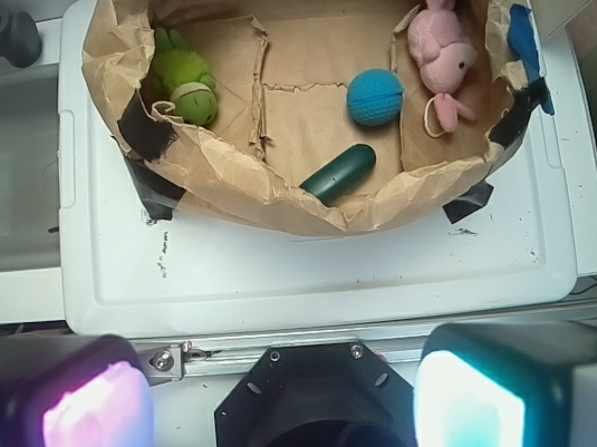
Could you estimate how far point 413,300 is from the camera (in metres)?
0.285

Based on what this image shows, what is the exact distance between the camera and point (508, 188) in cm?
29.7

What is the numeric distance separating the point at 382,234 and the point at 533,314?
0.445 ft

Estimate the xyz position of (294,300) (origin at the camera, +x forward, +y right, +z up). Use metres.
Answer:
(0.283, -0.003, -0.059)

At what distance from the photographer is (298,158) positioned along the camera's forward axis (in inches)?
11.47

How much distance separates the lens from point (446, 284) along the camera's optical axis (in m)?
0.287

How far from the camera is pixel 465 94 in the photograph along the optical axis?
285 mm

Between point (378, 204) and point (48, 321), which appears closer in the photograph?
point (378, 204)

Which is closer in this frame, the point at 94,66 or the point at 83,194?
the point at 94,66

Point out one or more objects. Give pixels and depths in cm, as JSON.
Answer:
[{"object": "pink bunny", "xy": [442, 46], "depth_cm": 27.3}, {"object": "paper bag wall", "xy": [266, 196], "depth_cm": 16.6}]

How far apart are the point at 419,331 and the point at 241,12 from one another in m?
0.297

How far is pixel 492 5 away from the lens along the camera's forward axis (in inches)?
7.57

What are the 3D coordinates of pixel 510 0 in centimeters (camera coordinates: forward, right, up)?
(18.9, 11.2, 11.7)

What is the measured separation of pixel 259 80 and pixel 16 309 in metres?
0.280

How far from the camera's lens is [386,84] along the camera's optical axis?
274 mm

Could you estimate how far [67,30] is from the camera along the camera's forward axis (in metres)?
0.304

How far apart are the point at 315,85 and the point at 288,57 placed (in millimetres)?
33

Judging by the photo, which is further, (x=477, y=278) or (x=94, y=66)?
(x=477, y=278)
